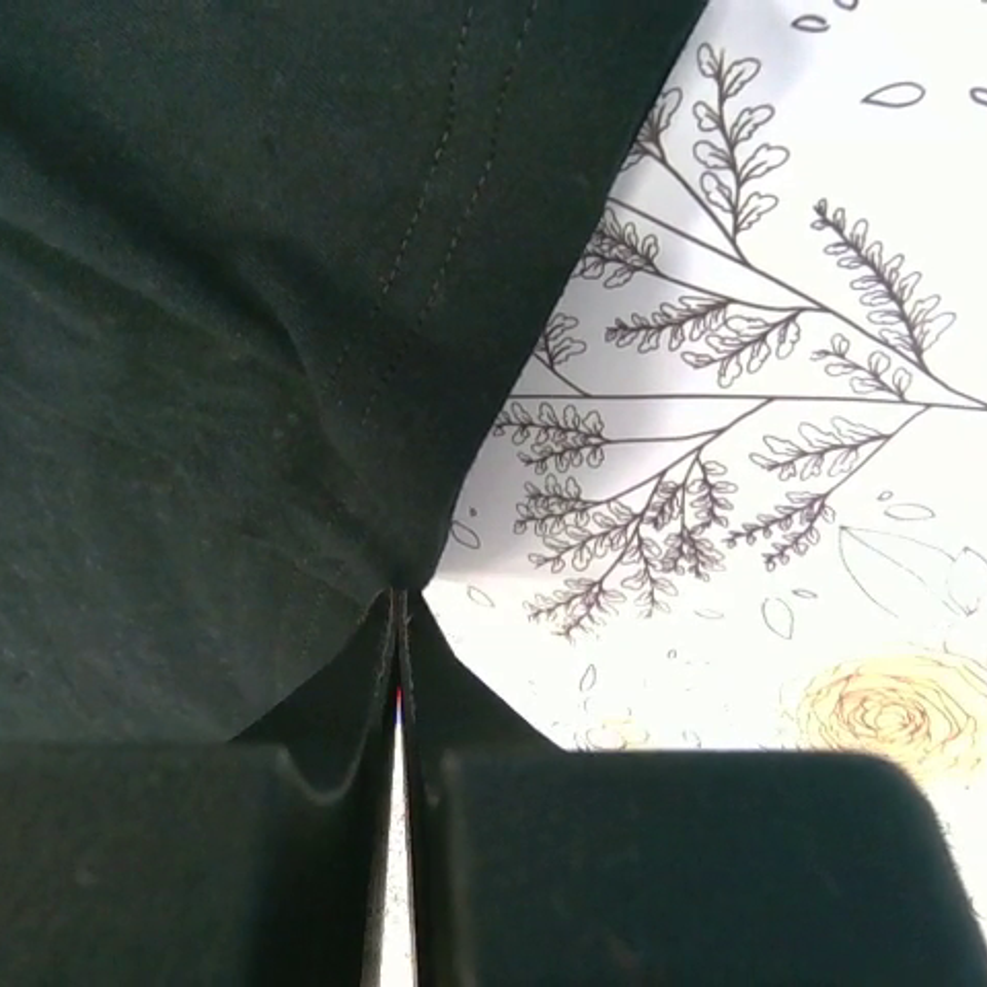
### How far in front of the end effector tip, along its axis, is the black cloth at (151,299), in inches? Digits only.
1.1

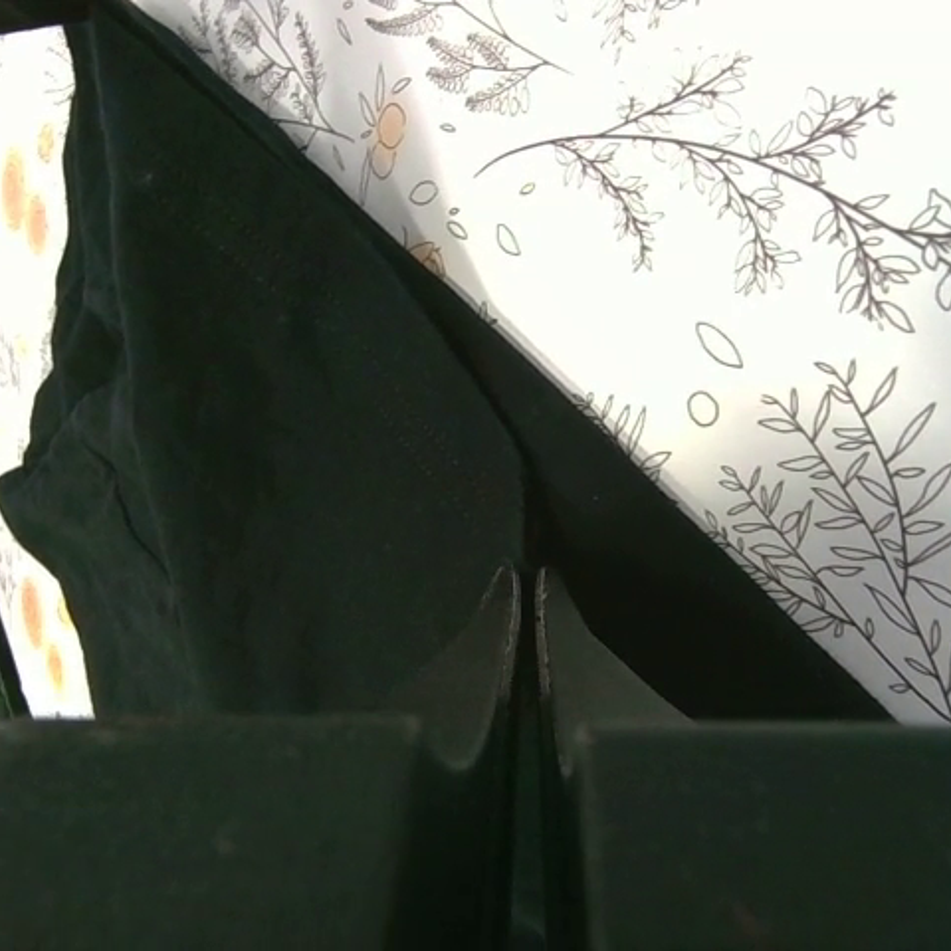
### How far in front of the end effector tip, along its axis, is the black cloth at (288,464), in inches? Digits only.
2.2

